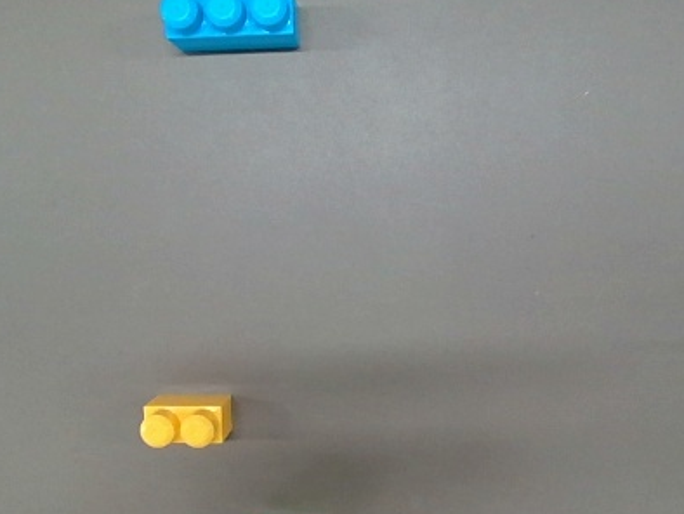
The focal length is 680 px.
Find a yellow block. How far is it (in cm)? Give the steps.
Pixel: (176, 421)
Opposite edges: (143, 421), (231, 421)
Apparent size = 231 - 143 = 88 px
Physical size ≈ 6.8 cm
Distance = focal length · physical size / apparent size = 680 · 6.8 / 88 = 52.5 cm
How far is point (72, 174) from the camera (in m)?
0.54
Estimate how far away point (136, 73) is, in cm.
52.9
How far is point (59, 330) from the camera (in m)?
0.56
